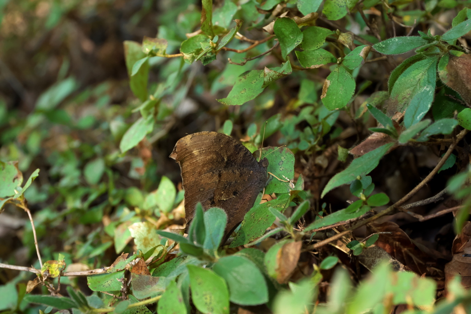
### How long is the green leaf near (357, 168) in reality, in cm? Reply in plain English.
At full length, the green leaf near (357, 168) measures close to 3.1 centimetres.

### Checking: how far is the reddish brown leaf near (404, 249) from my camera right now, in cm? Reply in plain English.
Seen from the camera, the reddish brown leaf near (404, 249) lies at a depth of 19.8 centimetres.

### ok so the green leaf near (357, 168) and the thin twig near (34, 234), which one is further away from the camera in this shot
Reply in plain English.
Between the green leaf near (357, 168) and the thin twig near (34, 234), the greater distance from the camera belongs to the thin twig.

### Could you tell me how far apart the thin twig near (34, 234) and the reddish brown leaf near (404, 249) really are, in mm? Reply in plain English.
The straight-line distance between the thin twig near (34, 234) and the reddish brown leaf near (404, 249) is 169 millimetres.

